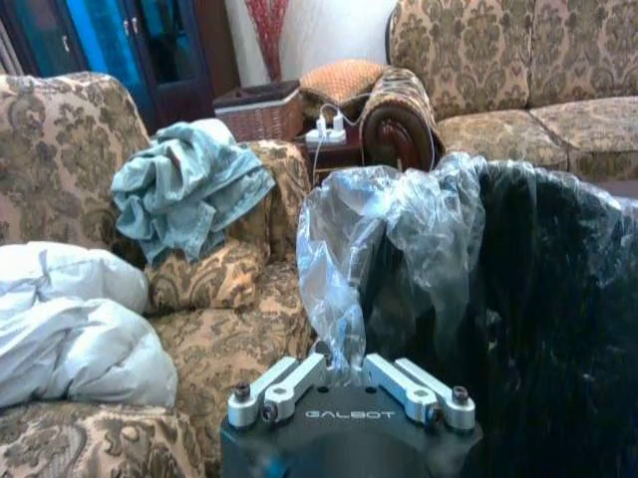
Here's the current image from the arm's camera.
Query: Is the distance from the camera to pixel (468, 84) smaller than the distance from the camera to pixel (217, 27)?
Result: yes
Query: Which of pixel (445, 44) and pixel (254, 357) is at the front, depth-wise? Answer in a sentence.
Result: Between pixel (445, 44) and pixel (254, 357), the one closer to the camera is pixel (254, 357).
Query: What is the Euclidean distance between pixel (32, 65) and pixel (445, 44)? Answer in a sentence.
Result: From pixel (32, 65) to pixel (445, 44) it is 2.81 metres.
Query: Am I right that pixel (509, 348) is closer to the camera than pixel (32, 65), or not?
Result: yes
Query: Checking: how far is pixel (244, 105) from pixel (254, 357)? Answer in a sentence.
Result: Pixel (254, 357) lies at a distance from pixel (244, 105) of about 1.20 metres.
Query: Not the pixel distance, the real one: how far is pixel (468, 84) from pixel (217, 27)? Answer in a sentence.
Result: A straight line from pixel (468, 84) to pixel (217, 27) would be 1.63 metres long.
